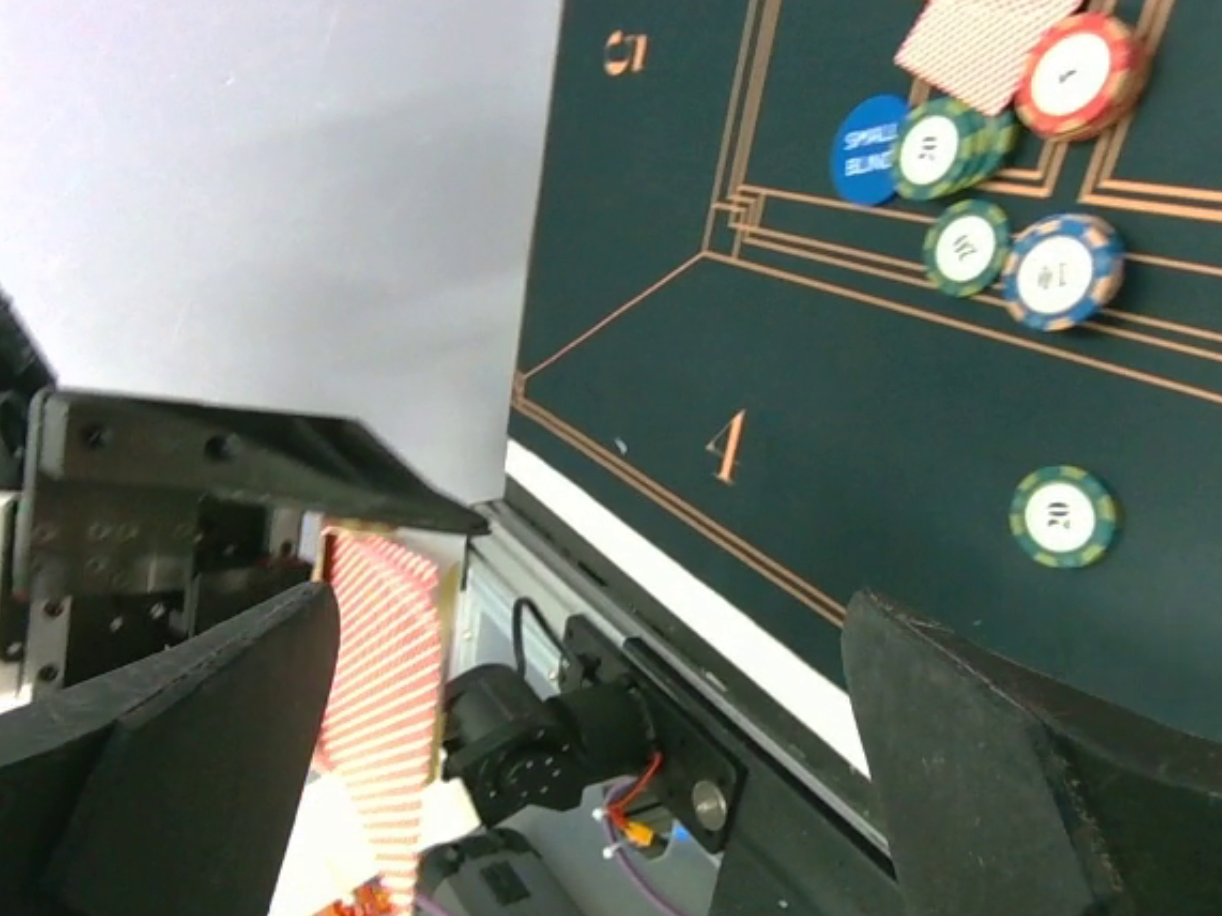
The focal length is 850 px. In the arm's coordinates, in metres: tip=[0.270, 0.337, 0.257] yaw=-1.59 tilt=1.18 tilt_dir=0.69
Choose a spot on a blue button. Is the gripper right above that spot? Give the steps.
Blue button: at (861, 148)
Where the gripper would land: (1219, 518)
Offset right in the image ≈ -0.153 m
Offset up in the image ≈ 0.160 m
Image right, in the arm's axes = (cos(yaw), sin(yaw)) = (cos(-1.59), sin(-1.59)) = (-0.019, -1.000)
Image up, in the arm's axes = (-sin(yaw), cos(yaw)) = (1.000, -0.019)
Move = offset right × image right + offset up × image up = -0.153 × (-0.019, -1.000) + 0.160 × (1.000, -0.019) = (0.163, 0.150) m
Goal = tip + move = (0.270, 0.337) + (0.163, 0.150) = (0.433, 0.487) m
Distance to move = √(0.163² + 0.150²) = 0.222 m
Lined up (within 0.02 m)? 0.222 ≥ 0.02, so no
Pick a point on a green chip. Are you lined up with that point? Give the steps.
Green chip: at (1062, 516)
Where the gripper would land: (1219, 518)
Offset right in the image ≈ -0.051 m
Offset up in the image ≈ -0.004 m
Image right, in the arm's axes = (cos(yaw), sin(yaw)) = (cos(-1.59), sin(-1.59)) = (-0.019, -1.000)
Image up, in the arm's axes = (-sin(yaw), cos(yaw)) = (1.000, -0.019)
Move = offset right × image right + offset up × image up = -0.051 × (-0.019, -1.000) + (-0.004) × (1.000, -0.019) = (-0.003, 0.051) m
Goal = tip + move = (0.270, 0.337) + (-0.003, 0.051) = (0.267, 0.388) m
Distance to move = √((-0.003)² + 0.051²) = 0.051 m
Lined up (within 0.02 m)? 0.051 ≥ 0.02, so no
